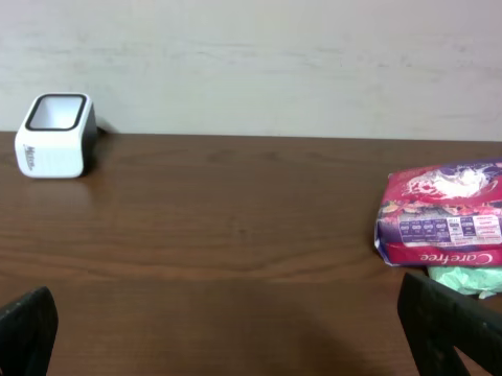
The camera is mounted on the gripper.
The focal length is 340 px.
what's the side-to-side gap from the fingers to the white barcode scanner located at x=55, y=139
212 mm left to line up with the white barcode scanner located at x=55, y=139.
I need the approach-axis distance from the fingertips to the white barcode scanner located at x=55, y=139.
Roughly 348 mm.
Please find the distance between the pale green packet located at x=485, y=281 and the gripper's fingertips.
The fingertips are 313 mm from the pale green packet located at x=485, y=281.
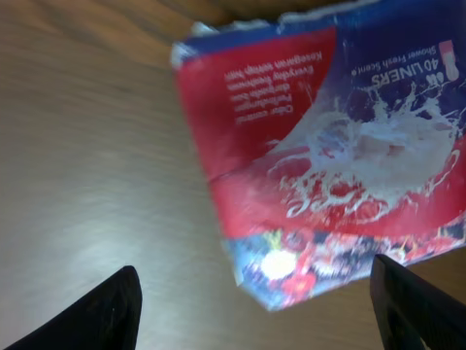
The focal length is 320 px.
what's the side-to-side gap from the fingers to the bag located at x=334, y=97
37 mm right to line up with the bag located at x=334, y=97.
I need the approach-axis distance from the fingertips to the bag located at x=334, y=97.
Roughly 63 mm.
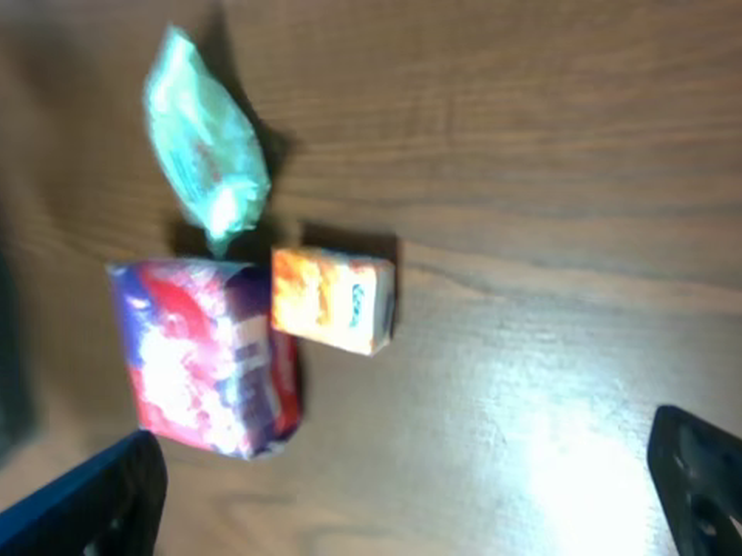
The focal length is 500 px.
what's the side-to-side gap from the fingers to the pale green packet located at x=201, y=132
119 mm left to line up with the pale green packet located at x=201, y=132.
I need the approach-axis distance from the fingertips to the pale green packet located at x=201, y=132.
Roughly 245 mm.
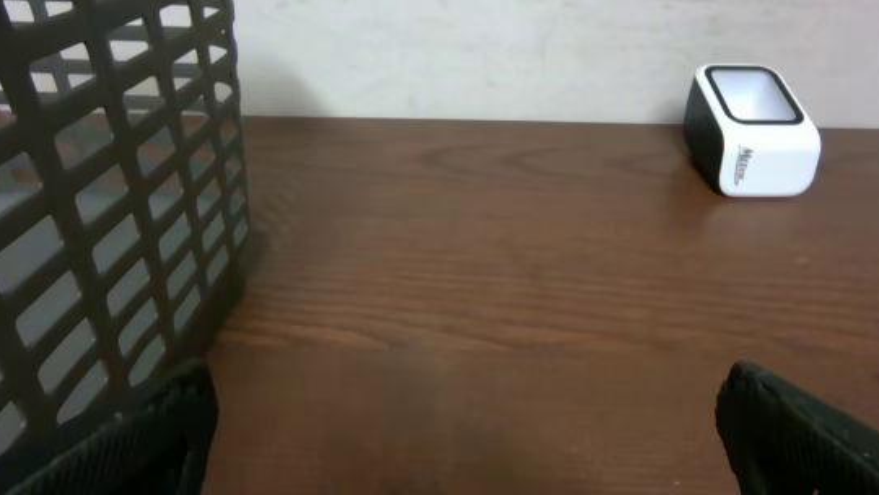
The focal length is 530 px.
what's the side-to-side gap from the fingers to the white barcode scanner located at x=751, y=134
242 mm right to line up with the white barcode scanner located at x=751, y=134.
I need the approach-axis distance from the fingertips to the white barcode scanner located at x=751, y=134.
Roughly 352 mm.
